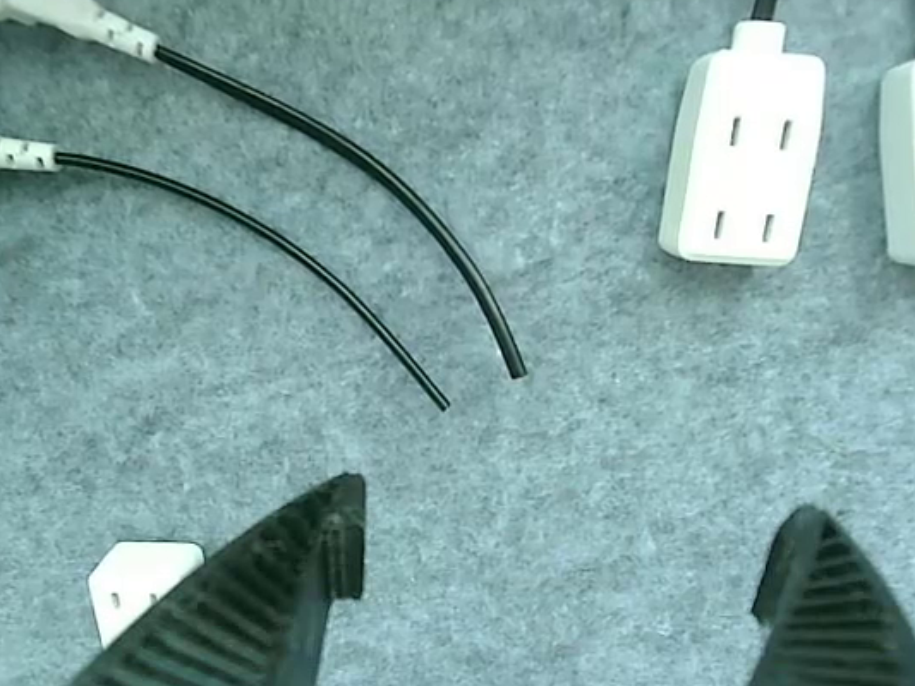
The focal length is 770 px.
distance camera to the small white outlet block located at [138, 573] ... 23.4 centimeters.
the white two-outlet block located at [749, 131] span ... 5.7 centimeters.
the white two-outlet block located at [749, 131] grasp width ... 3.3 centimeters.
